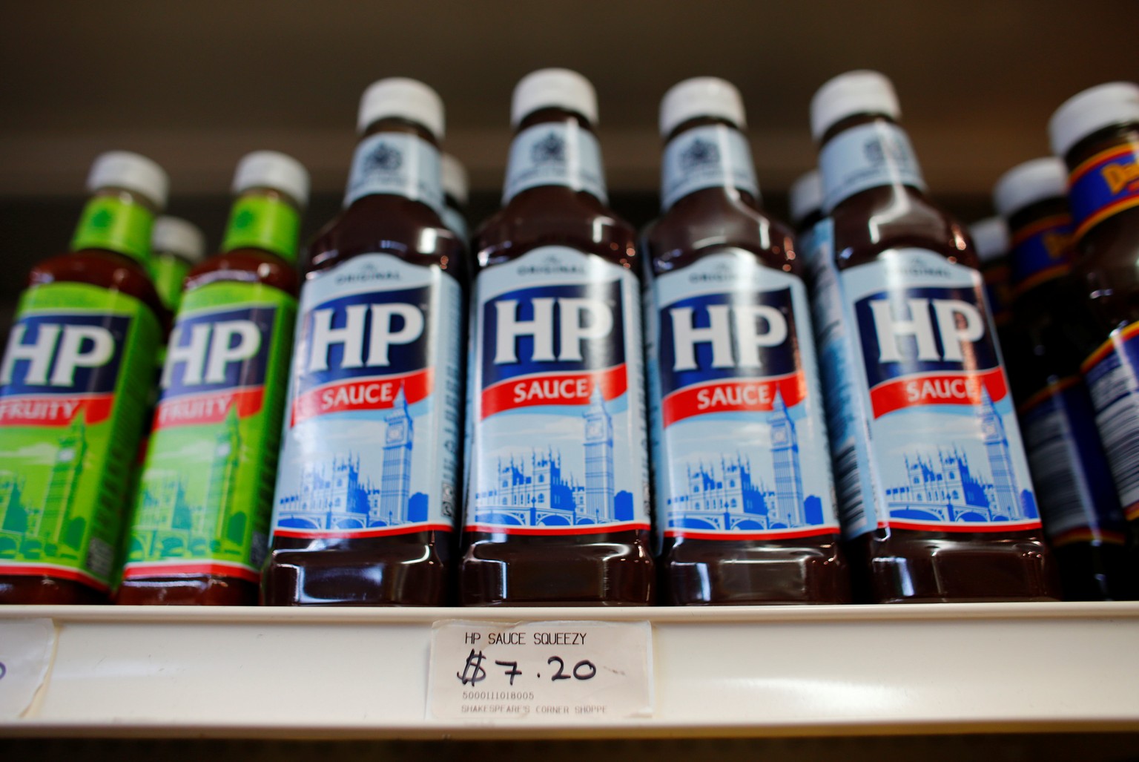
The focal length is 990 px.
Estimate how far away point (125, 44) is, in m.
0.469
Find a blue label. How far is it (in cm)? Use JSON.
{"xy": [737, 404], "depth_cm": 35.9}
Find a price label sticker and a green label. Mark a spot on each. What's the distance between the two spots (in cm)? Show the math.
Price label sticker: pixel (541, 671), depth ≈ 29.4 cm
Green label: pixel (214, 436), depth ≈ 37.1 cm
Offset in the image plane ≈ 14.0 cm
Depth offset = 37.1 - 29.4 = 7.7 cm
Total distance = sqrt(offset in the image plane^2 + depth offset^2) = sqrt(14.0^2 + 7.7^2) = 16.0 cm
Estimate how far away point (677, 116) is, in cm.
44.1
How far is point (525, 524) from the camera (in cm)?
33.5
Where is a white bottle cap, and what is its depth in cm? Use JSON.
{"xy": [402, 104], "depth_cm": 43.3}
